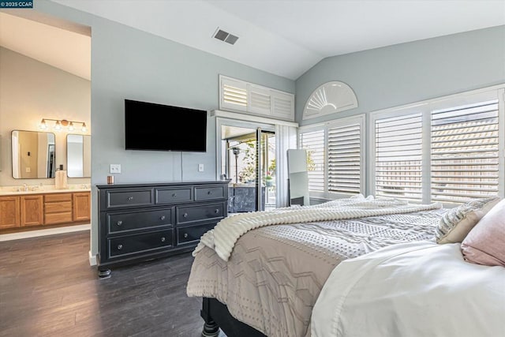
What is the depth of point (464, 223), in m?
1.054
